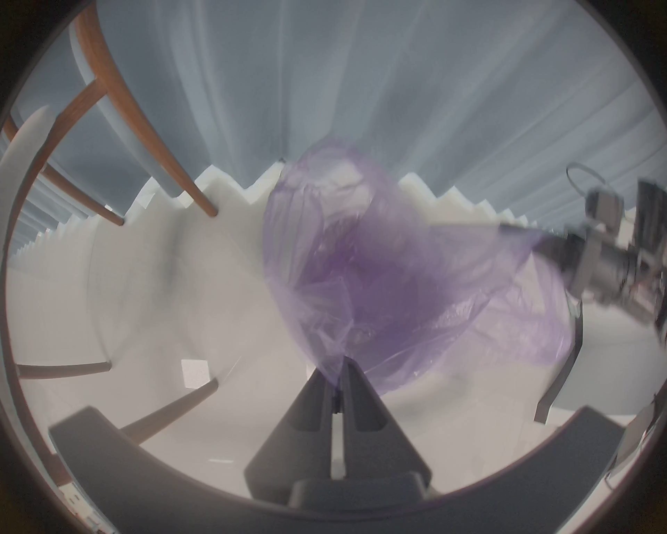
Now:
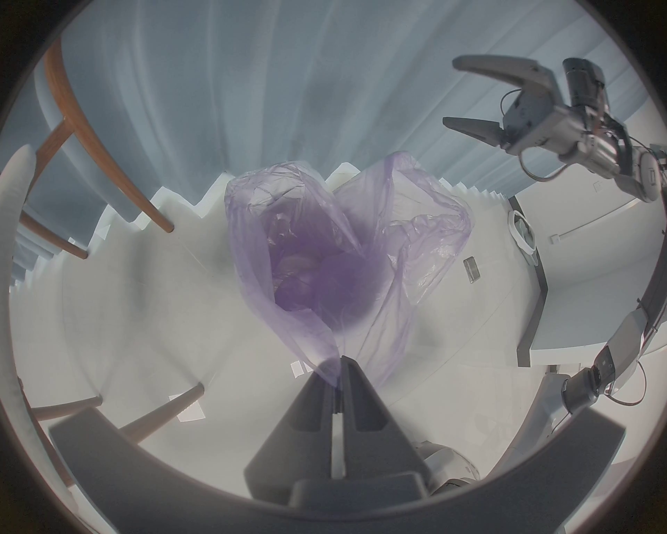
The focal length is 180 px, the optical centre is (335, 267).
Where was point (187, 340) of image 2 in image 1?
[211, 332]
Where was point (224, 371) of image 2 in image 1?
[243, 372]
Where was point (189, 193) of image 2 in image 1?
[241, 176]
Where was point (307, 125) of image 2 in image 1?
[384, 124]
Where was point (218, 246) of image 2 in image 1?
[262, 240]
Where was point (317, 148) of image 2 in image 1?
[388, 153]
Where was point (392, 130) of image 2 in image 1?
[472, 147]
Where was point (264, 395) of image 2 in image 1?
[278, 406]
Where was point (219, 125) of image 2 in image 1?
[283, 108]
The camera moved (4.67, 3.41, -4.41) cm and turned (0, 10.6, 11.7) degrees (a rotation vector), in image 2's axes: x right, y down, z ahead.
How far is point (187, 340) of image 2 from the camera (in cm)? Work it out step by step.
Match in image 1: (211, 332)
Lens distortion: too large to triangulate
Estimated depth ≈ 33.5 cm
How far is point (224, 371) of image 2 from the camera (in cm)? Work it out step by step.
Match in image 1: (243, 372)
Lens distortion: too large to triangulate
Estimated depth ≈ 34.7 cm
